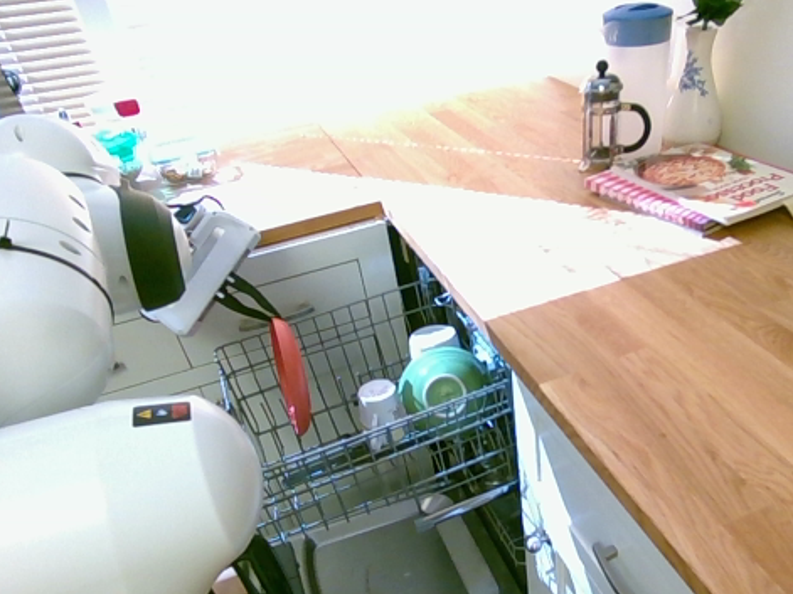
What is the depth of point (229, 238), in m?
0.980
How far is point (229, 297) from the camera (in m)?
0.990
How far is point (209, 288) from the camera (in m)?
0.980
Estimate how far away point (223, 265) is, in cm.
98.0
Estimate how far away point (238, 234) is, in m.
0.981
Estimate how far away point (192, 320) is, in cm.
98.0
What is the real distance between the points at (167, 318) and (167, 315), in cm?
0.5
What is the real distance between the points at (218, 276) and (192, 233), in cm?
7.1
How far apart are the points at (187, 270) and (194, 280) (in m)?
0.019
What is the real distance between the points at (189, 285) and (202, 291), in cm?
2.2
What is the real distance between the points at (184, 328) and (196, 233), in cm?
14.3
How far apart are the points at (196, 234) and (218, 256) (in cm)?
4.2
